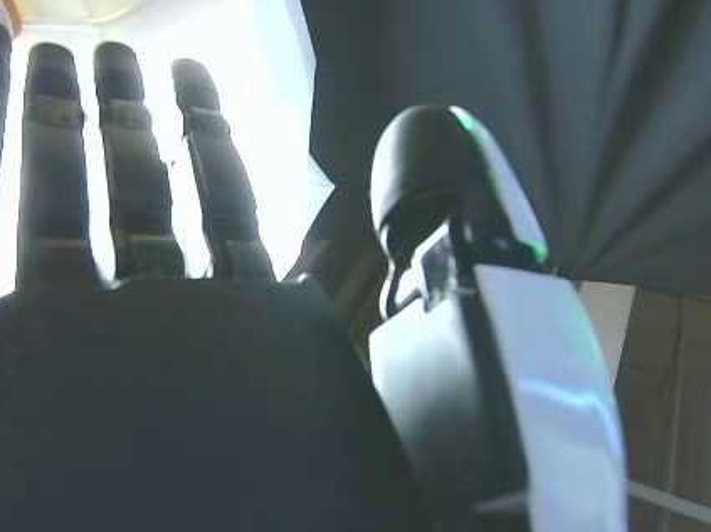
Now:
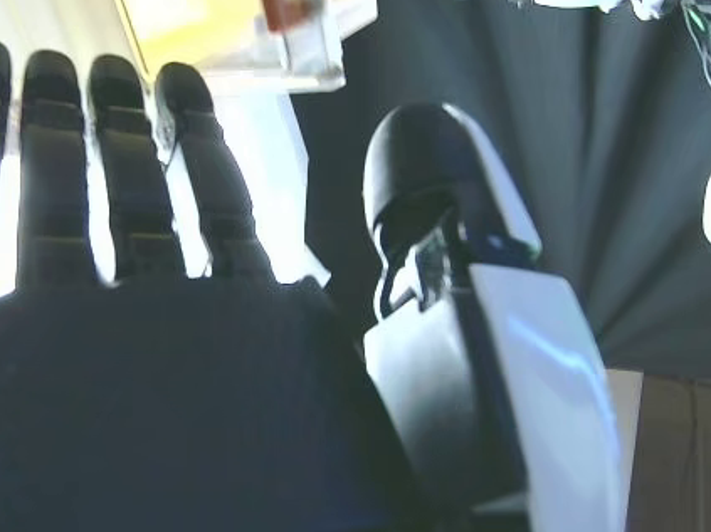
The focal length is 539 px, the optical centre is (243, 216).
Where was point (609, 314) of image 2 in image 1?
[617, 227]
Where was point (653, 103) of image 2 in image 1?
[691, 7]
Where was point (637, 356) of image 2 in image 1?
[639, 270]
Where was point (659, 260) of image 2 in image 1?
[675, 175]
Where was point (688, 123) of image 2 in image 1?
out of view
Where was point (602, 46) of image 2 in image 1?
out of view
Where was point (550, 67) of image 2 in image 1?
out of view
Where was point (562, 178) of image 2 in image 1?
[584, 87]
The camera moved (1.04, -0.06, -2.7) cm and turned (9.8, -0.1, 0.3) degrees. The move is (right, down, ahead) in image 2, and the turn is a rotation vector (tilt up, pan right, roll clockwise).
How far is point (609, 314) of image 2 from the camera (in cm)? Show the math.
Match in image 1: (617, 227)
Lens distortion: too large to triangulate
Estimated depth ≈ 98.5 cm
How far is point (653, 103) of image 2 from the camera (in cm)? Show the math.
Match in image 1: (691, 7)
Lens distortion: too large to triangulate
Estimated depth ≈ 76.1 cm
